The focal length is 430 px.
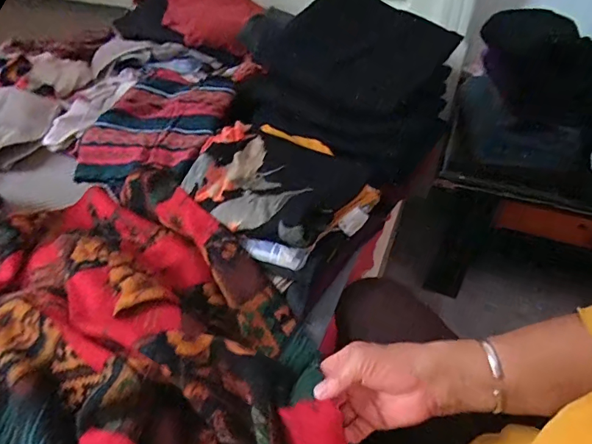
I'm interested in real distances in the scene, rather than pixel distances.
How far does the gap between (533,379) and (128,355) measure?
1.224ft

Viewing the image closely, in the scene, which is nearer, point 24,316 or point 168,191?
point 24,316

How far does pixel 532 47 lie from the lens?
2.862 feet

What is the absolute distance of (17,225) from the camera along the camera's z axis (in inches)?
23.34

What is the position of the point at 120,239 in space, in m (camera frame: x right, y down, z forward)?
(-0.252, 0.026, 0.616)

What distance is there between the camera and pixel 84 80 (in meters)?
0.966

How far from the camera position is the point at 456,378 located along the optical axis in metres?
0.380

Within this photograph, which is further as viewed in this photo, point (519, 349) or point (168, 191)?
point (168, 191)

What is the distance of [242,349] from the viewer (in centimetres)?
42.3

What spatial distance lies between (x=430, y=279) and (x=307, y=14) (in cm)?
66.9

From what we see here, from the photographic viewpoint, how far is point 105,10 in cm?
151.3

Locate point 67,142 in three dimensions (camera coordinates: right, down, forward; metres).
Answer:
(-0.406, -0.142, 0.765)

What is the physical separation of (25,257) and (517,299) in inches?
39.21

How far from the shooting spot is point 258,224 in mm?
511

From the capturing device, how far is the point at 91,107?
82.9 centimetres

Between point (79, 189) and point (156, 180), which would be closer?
point (156, 180)

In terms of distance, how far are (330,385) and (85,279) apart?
318 mm

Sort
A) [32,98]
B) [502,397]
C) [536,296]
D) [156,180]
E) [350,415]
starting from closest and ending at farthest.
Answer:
[502,397] < [350,415] < [156,180] < [32,98] < [536,296]

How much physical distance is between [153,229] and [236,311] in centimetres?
17.2

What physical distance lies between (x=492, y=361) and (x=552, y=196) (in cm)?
51.2

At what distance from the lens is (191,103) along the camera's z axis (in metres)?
0.738

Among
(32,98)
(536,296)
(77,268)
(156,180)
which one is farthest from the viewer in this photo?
(536,296)

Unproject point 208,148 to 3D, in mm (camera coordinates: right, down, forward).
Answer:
(-121, -102, 599)
